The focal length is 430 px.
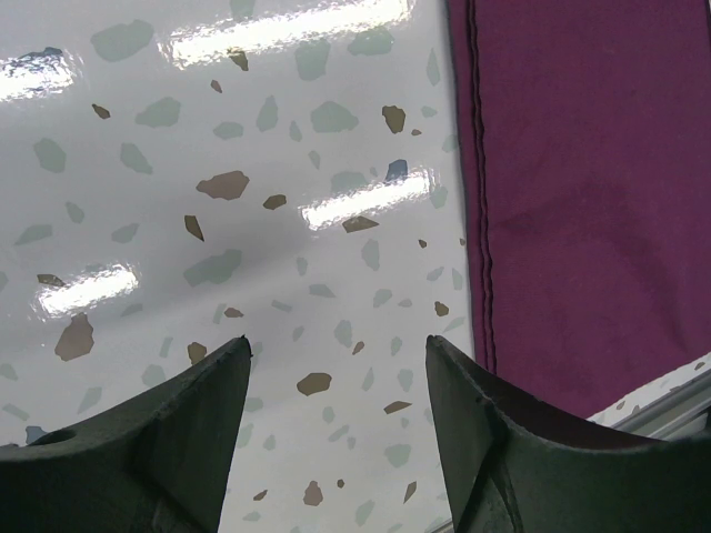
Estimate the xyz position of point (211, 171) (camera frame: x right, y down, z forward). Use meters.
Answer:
(-0.062, -0.041, 0.178)

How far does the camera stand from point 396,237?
222 millimetres

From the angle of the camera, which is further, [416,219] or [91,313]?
[416,219]

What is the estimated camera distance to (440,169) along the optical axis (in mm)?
218

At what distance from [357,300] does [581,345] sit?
7.11 inches

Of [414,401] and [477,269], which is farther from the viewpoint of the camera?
[414,401]

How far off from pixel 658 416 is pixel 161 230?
44.0cm

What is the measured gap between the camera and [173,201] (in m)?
0.18

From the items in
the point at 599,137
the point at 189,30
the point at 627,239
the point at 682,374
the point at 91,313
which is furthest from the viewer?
the point at 682,374

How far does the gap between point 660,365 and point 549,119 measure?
251 mm

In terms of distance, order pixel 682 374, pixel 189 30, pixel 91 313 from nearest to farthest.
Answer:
pixel 189 30 < pixel 91 313 < pixel 682 374

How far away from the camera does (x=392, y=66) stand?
0.19m

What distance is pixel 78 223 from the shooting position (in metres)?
0.17

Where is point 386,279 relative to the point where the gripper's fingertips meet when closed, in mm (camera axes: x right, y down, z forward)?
(20, -20, 80)

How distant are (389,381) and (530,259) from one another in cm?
11.0

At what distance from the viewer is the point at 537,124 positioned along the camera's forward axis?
22.4 centimetres

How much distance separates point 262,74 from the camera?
0.568ft

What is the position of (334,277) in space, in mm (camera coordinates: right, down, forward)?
(-14, 3, 216)

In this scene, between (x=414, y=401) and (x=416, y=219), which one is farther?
(x=414, y=401)

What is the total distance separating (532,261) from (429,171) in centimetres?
9.1

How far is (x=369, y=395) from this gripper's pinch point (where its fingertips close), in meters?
0.12

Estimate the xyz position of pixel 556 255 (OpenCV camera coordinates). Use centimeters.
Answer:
(11.8, -0.9, 26.4)

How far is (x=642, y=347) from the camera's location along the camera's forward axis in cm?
33.5

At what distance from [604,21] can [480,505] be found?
0.24m

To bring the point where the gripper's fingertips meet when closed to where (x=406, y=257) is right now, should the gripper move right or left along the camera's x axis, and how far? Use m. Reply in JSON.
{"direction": "right", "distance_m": 0.031}

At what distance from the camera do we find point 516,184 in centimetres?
22.9

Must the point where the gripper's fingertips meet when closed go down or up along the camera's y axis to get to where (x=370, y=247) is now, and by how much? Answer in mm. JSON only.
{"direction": "up", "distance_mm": 36}
